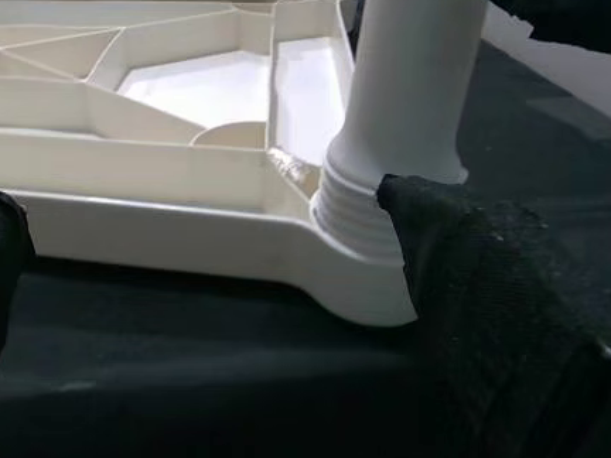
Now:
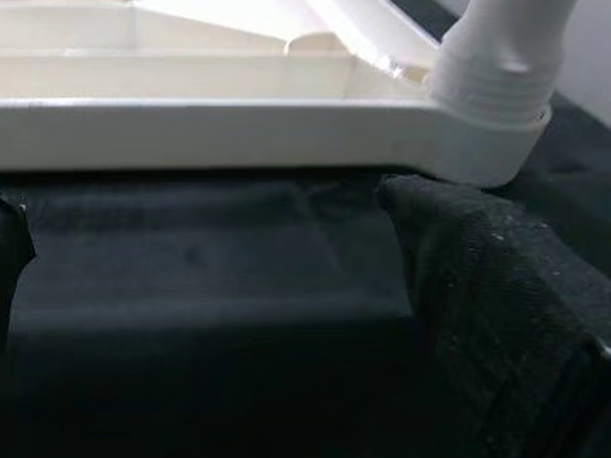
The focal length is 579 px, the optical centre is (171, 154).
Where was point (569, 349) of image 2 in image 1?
on the gripper
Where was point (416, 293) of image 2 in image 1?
on the gripper
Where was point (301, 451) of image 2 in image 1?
out of view
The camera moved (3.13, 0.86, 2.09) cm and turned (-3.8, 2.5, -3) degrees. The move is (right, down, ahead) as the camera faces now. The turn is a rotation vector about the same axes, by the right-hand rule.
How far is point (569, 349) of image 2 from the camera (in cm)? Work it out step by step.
Same point in image 1: it moves with the camera, so can't triangulate
Depth ≈ 6.1 cm
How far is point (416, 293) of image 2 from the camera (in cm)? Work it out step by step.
Same point in image 1: it moves with the camera, so can't triangulate
Depth ≈ 9.0 cm
